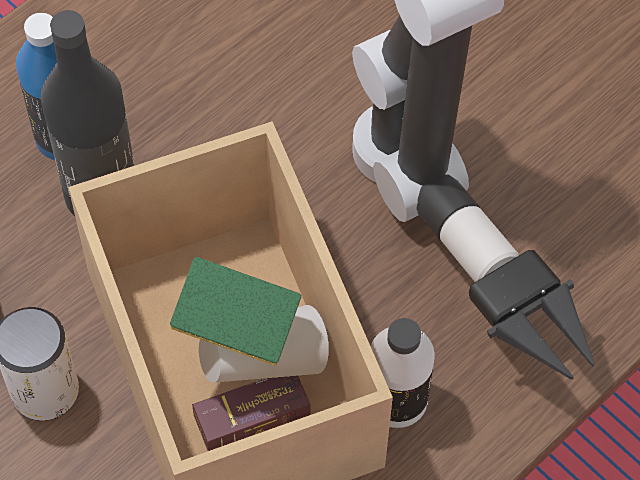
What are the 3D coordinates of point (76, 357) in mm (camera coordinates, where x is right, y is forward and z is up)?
(-238, 1773, -115)

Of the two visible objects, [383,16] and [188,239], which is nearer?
[188,239]

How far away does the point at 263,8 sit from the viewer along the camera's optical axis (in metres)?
1.968

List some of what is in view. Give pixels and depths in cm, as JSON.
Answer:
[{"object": "can", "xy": [37, 364], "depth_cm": 163.6}, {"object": "bottle", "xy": [83, 109], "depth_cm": 166.4}]

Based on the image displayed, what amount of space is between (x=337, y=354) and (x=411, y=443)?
0.114 metres

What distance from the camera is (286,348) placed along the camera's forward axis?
167.7 centimetres

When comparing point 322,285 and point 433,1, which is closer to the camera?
point 433,1

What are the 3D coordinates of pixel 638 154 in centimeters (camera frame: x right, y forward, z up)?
(33.1, 188.5, 8.9)

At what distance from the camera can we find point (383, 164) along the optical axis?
1.783 meters

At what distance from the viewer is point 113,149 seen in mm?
1730

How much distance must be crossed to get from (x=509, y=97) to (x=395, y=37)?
1.000ft

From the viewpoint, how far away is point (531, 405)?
1.753m

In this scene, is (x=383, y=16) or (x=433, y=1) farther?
(x=383, y=16)

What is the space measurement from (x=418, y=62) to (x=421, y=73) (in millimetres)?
13

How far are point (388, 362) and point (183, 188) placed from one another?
265 mm

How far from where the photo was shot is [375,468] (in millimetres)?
1715

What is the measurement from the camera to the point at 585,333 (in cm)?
178.9

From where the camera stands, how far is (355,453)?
1.658 metres
